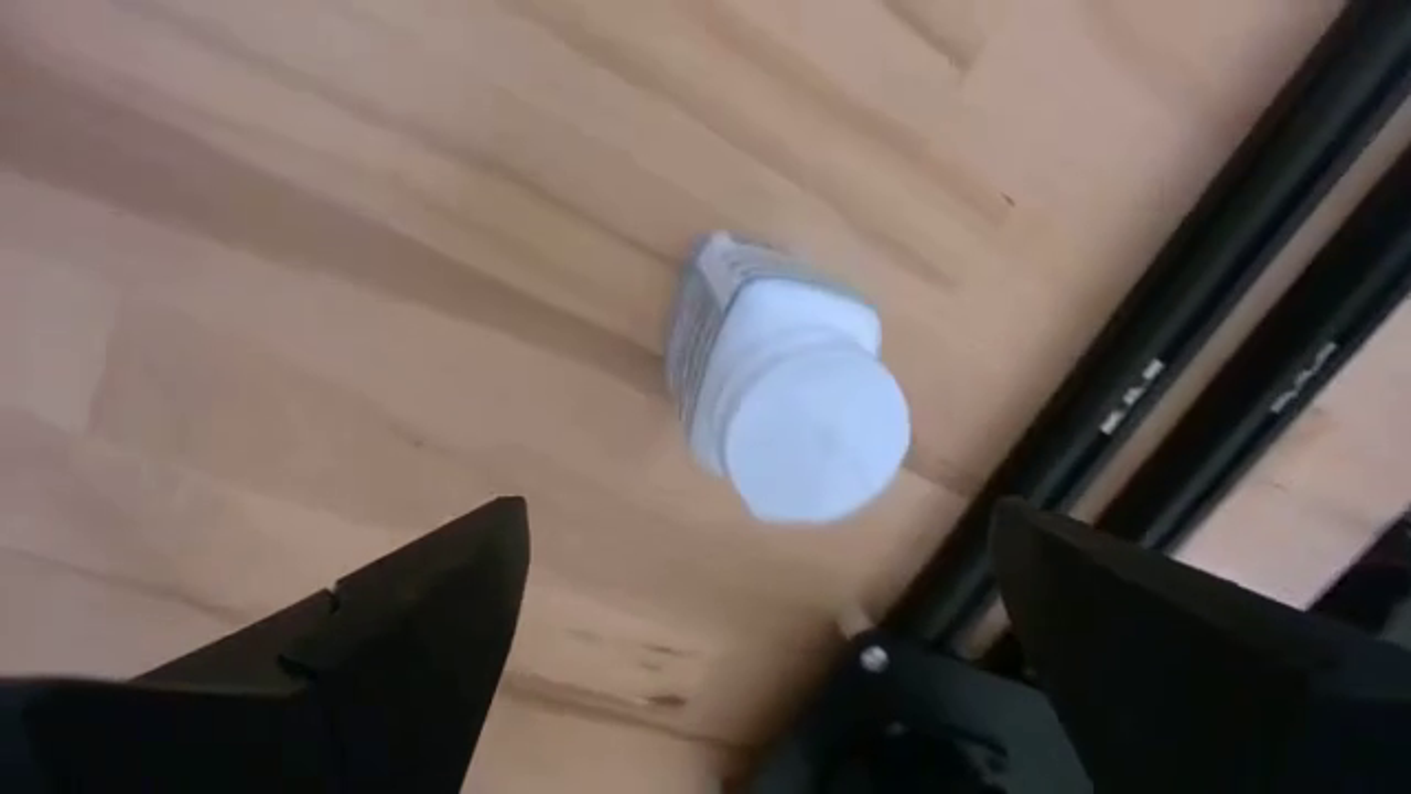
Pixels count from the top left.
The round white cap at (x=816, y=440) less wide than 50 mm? Yes
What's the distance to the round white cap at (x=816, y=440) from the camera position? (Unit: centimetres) Roughly 14.8 cm.
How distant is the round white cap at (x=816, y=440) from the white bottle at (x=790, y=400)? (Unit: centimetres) Somewhere around 1.0 cm.
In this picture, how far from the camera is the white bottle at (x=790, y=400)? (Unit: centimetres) 14.6 cm.
